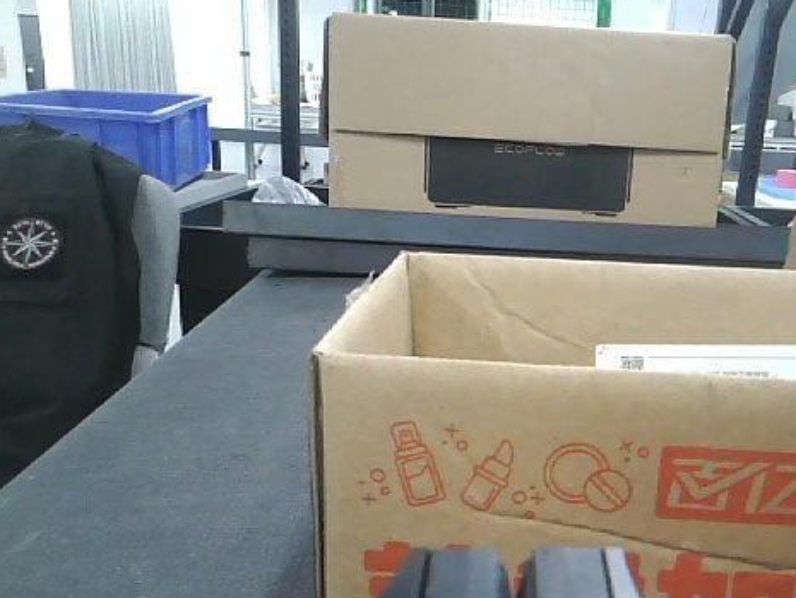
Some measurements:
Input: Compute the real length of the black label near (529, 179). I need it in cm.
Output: ~24.9 centimeters
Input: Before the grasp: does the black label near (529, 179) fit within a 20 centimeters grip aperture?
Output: yes
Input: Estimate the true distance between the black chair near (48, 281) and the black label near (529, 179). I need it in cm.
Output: ~62.8 centimeters
